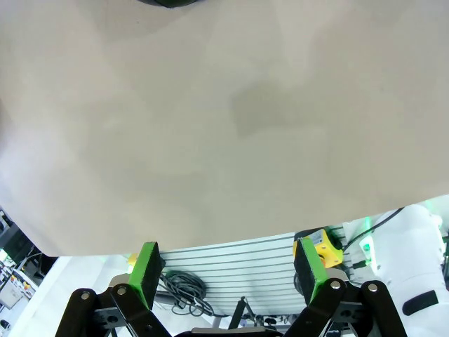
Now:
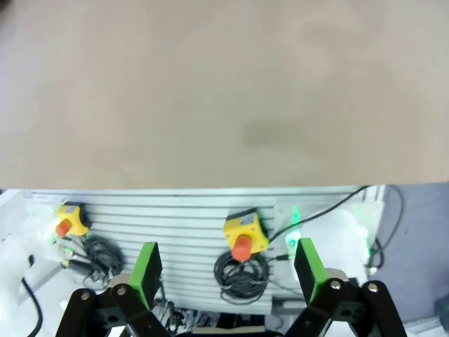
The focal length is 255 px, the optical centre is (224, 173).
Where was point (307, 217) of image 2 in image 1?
[379, 221]
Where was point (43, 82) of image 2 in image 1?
[66, 168]
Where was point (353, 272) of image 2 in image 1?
[430, 282]
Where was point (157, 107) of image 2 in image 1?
[185, 174]
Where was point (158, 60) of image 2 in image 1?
[165, 128]
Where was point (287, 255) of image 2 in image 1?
[364, 261]
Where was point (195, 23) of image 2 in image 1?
[186, 75]
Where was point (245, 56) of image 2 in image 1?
[261, 97]
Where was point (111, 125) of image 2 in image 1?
[146, 197]
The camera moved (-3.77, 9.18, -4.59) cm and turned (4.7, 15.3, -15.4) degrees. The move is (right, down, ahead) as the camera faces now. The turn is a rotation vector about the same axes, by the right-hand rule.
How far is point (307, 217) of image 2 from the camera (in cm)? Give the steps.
In image 1: (379, 221)
Lens distortion: too large to triangulate
Estimated depth ≈ 50.3 cm
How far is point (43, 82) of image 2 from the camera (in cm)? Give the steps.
In image 1: (66, 168)
Lens distortion: too large to triangulate
Estimated depth ≈ 33.9 cm
